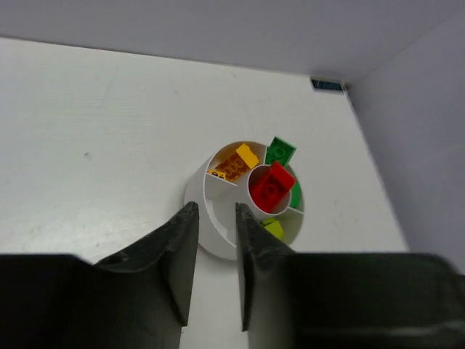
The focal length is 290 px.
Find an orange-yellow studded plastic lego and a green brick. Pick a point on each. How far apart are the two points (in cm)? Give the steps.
Orange-yellow studded plastic lego: at (243, 160), depth: about 36.8 cm
Green brick: at (280, 150), depth: about 37.6 cm
Difference across the image: about 5.1 cm
Depth difference = 37.6 - 36.8 = 0.8 cm
Total distance = sqrt(difference across the image^2 + depth difference^2) = sqrt(5.1^2 + 0.8^2) = 5.2 cm
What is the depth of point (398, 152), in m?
0.659
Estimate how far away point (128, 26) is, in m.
0.402
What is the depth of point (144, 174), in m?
0.393
